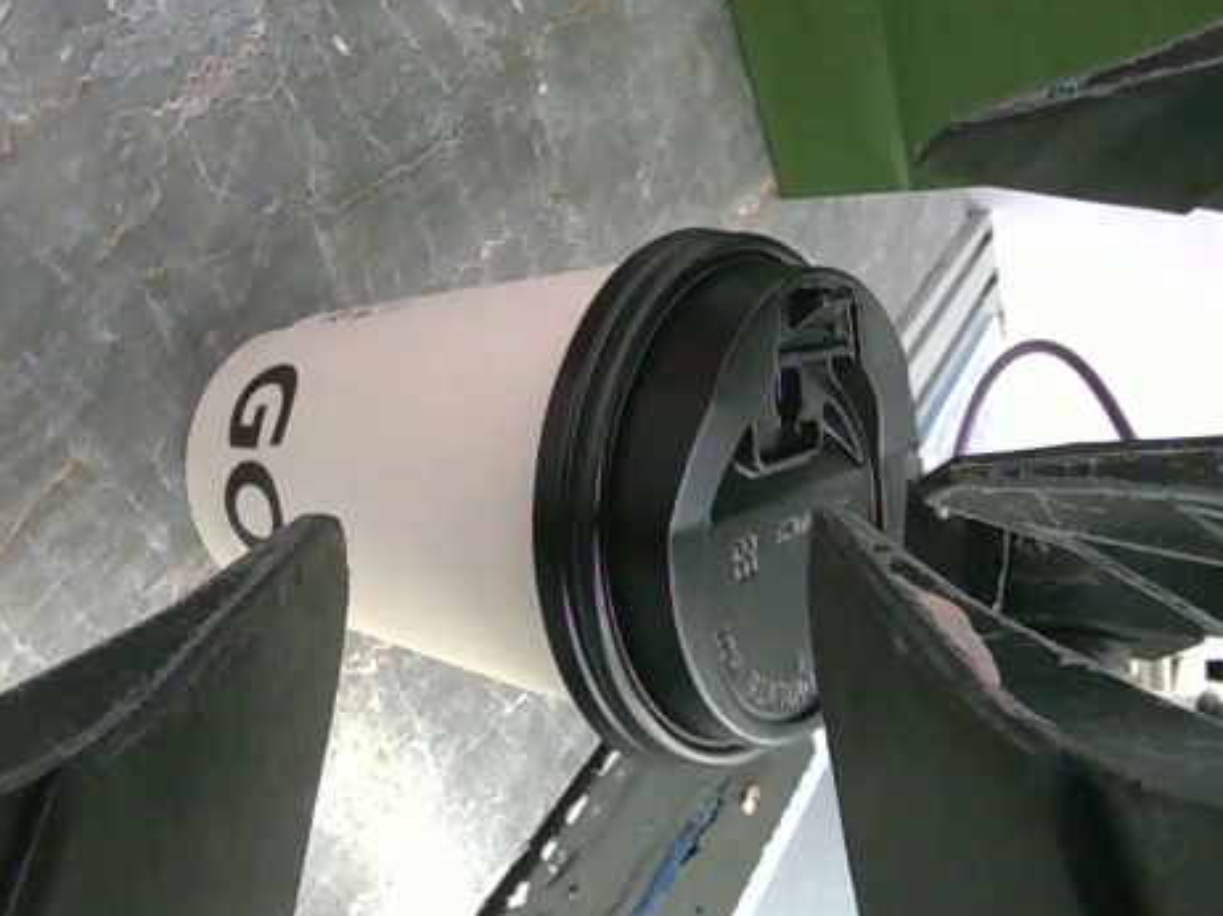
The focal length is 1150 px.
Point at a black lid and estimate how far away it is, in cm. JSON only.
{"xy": [729, 419], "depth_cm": 16.9}
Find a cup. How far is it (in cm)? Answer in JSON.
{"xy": [573, 440], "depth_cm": 16.3}
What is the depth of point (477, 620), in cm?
18.2
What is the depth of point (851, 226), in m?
0.54
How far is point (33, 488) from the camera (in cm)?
20.7
